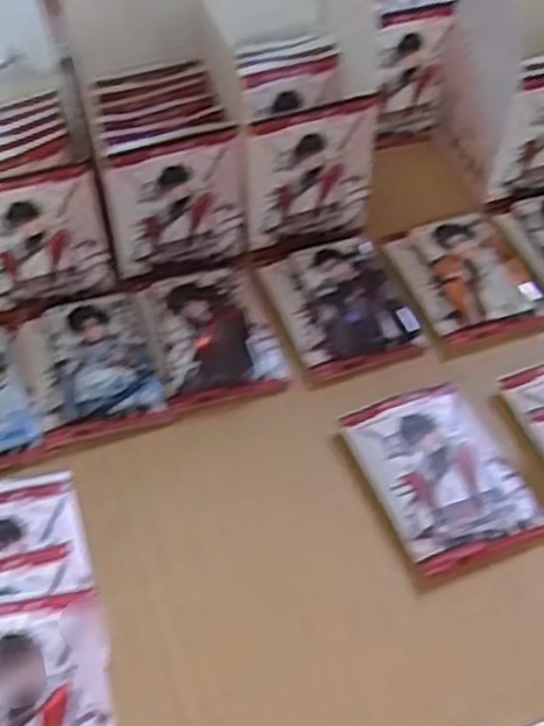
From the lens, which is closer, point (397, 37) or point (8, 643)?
point (8, 643)

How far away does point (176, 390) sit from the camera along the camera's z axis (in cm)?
49.5

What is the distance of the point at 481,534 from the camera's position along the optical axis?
0.441 m

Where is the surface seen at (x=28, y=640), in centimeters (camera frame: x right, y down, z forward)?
(-10.9, 12.4, 38.0)

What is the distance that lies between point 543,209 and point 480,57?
106 mm

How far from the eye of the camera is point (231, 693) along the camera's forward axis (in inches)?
15.68

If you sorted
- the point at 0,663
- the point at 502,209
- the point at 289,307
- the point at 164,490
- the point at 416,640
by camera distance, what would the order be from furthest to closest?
the point at 502,209 → the point at 289,307 → the point at 164,490 → the point at 416,640 → the point at 0,663

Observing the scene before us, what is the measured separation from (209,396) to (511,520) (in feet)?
0.583

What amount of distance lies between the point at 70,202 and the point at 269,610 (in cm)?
24.9

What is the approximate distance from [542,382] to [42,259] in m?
0.301

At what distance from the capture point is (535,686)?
15.89 inches

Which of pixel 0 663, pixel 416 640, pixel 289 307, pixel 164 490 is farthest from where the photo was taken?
pixel 289 307

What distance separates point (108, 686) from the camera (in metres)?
0.388

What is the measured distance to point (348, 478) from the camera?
0.474 metres

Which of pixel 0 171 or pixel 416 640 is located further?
pixel 0 171

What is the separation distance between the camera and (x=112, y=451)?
480mm

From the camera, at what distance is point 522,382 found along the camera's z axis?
504 mm

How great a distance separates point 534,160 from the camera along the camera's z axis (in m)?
0.583

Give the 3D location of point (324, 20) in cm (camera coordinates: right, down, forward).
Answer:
(3.4, -22.3, 56.7)

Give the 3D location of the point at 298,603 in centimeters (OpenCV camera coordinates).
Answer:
(1.3, 12.0, 43.2)

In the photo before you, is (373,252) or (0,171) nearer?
(0,171)

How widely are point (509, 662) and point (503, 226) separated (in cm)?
29.4

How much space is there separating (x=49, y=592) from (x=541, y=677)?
234 millimetres
